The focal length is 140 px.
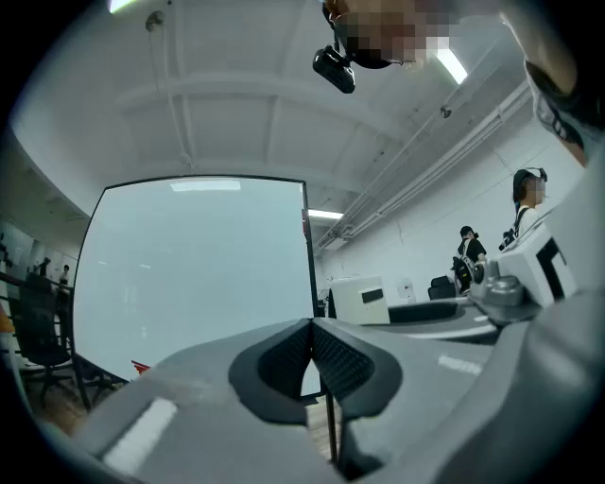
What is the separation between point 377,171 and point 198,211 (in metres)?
3.638

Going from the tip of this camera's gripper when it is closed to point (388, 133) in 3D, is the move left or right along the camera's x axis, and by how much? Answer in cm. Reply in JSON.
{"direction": "right", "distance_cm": 158.7}

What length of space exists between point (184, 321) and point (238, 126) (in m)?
3.111

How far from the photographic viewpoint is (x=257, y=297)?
469 mm

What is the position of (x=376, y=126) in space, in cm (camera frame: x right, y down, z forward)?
(130.9, -211.6, 198.8)

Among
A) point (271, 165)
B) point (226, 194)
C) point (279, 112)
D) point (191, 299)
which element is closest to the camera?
point (191, 299)

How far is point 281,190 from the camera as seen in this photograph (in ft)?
2.094

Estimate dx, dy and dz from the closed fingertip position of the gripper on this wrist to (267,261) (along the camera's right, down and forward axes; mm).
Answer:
(-146, 16, 406)

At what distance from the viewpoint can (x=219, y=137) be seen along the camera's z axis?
220.4 centimetres

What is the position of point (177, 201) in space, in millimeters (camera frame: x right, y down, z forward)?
(-557, -180, 490)

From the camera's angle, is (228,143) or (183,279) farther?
(228,143)

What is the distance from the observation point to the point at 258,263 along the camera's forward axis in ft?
1.664

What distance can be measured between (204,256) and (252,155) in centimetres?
302.0

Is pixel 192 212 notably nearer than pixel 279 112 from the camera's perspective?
Yes

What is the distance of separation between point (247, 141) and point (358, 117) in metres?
2.146

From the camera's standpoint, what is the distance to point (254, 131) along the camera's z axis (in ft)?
7.377

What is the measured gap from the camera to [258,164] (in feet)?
9.435

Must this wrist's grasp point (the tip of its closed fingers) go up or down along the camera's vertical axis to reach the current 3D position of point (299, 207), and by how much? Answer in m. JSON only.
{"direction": "up", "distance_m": 0.213}

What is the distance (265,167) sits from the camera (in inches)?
114.69

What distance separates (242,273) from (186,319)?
10.39 inches

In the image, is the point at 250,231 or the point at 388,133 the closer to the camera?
the point at 250,231

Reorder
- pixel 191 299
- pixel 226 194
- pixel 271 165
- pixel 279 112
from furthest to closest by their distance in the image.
pixel 271 165, pixel 279 112, pixel 226 194, pixel 191 299

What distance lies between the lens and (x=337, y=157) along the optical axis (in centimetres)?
275.8

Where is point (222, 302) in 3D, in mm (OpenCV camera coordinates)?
(-281, 208, 431)

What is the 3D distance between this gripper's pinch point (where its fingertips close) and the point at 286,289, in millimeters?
412

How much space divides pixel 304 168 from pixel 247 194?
2.861m

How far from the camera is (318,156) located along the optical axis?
275.2cm
